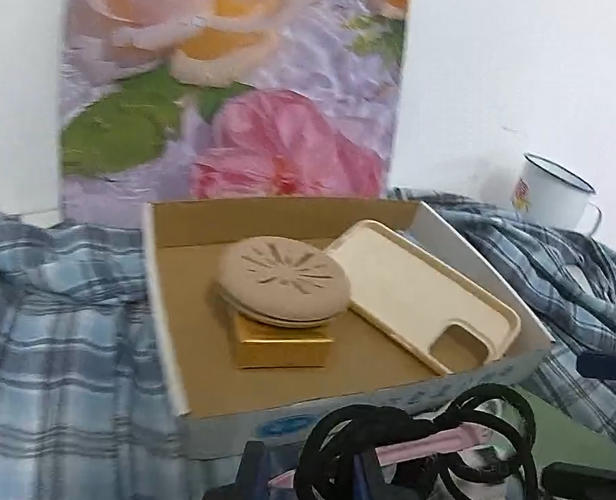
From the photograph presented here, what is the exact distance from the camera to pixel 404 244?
12.47 inches

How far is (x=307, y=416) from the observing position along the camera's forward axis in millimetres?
175

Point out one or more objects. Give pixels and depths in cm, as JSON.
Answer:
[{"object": "white enamel mug", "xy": [556, 191], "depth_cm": 44.9}, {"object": "floral print panel", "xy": [235, 55], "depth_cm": 31.9}, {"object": "slim pink strip", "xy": [419, 448], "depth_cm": 11.8}]

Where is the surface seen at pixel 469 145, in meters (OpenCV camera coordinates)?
(0.214, -0.150, 0.531)

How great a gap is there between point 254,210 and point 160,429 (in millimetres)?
182

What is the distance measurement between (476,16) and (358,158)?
0.259m

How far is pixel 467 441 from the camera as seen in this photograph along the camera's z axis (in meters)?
0.123

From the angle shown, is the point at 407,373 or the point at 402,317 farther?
the point at 402,317

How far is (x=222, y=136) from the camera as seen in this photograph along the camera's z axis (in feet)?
1.108

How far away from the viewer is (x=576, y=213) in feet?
1.506

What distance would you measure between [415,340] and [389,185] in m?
0.290

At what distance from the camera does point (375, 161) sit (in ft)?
1.293

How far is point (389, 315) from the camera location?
27.9 centimetres

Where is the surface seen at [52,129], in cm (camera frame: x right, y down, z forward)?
(-23.0, -12.4, 32.6)

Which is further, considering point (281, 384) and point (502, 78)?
point (502, 78)

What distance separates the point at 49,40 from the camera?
28.3 cm

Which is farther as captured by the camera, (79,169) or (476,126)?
(476,126)

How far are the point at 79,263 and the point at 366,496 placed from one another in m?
0.242
